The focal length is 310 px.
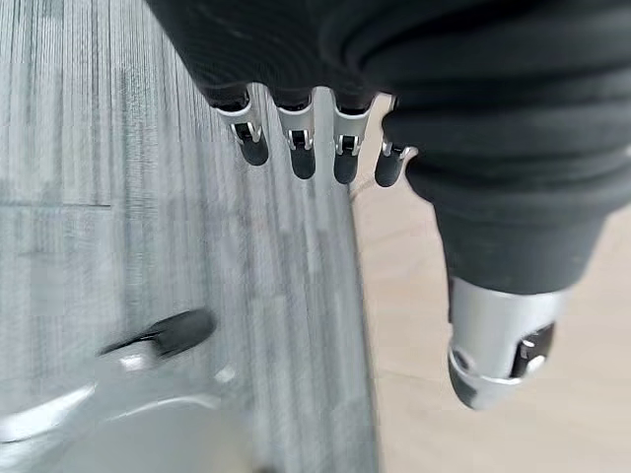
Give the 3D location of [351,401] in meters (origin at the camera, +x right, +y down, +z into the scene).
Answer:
(0.064, 0.340, 0.706)

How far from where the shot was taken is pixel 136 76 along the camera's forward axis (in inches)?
22.90

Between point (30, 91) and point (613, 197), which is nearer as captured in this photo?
point (613, 197)

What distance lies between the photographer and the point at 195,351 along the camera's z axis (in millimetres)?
561

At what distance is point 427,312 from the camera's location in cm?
60.3

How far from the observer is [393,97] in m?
0.060

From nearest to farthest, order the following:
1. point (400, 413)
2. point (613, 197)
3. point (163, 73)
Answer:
point (613, 197), point (163, 73), point (400, 413)

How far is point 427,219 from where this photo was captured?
1.901ft

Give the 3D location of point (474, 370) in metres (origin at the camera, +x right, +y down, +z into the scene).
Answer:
(0.037, 0.029, 0.076)

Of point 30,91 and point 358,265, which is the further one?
point 358,265

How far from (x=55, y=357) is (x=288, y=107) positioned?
558mm

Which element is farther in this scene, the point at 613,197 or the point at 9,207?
the point at 9,207

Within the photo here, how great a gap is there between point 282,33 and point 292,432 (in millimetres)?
700

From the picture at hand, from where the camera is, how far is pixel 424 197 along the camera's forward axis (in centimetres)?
6.6

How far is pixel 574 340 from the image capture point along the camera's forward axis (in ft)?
1.313

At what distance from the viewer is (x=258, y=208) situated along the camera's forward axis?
0.662 m

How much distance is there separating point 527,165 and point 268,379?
0.648 metres

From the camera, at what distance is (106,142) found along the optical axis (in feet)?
1.782

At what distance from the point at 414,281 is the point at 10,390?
0.672 m

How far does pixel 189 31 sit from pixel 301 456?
28.68 inches

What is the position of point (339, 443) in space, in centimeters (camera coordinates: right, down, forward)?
(3.5, 41.7, 67.5)

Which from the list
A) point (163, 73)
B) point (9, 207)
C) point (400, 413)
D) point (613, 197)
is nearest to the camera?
point (613, 197)

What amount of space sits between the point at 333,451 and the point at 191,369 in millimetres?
357
